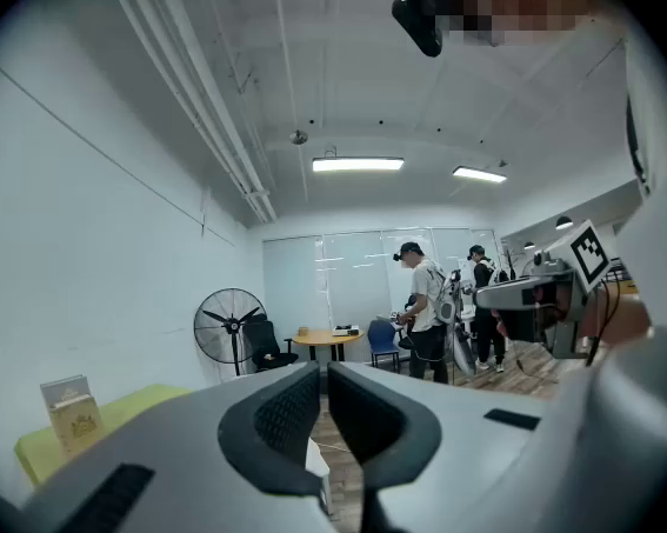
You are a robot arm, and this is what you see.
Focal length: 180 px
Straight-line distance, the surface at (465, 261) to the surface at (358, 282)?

~2.46 m

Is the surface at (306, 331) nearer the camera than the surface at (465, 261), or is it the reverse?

the surface at (306, 331)

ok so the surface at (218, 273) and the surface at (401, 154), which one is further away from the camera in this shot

the surface at (401, 154)

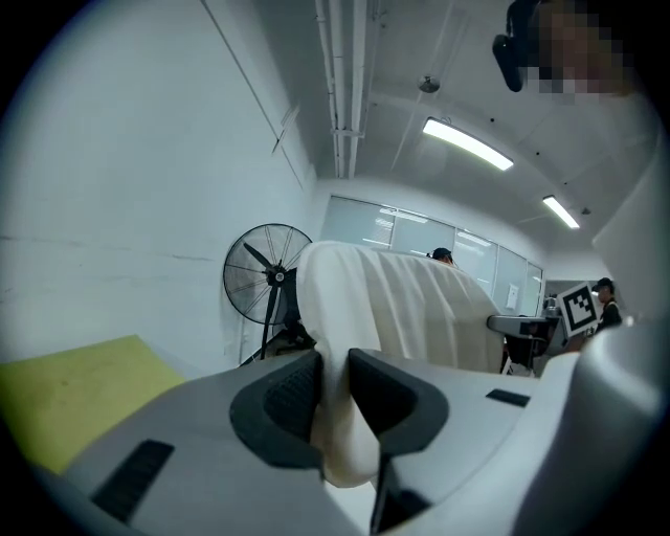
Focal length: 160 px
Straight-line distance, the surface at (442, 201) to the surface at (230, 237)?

~3.12 m

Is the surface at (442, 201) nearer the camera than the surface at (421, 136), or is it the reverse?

the surface at (421, 136)

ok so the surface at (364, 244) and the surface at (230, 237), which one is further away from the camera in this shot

the surface at (364, 244)

